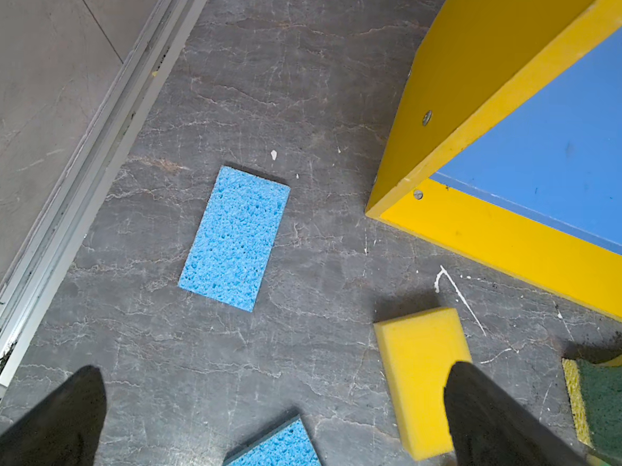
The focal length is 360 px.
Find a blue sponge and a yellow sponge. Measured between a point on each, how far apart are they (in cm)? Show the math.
Blue sponge: pixel (226, 262), depth ≈ 34.4 cm
Yellow sponge: pixel (420, 342), depth ≈ 30.9 cm
Difference in the image plane ≈ 18.4 cm
Depth difference = 34.4 - 30.9 = 3.5 cm
Distance = √(difference in the image plane² + depth difference²) = √(18.4² + 3.5²) = 18.7 cm
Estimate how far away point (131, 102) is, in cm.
44.4
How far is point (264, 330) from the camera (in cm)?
34.0
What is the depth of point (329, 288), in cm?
35.1
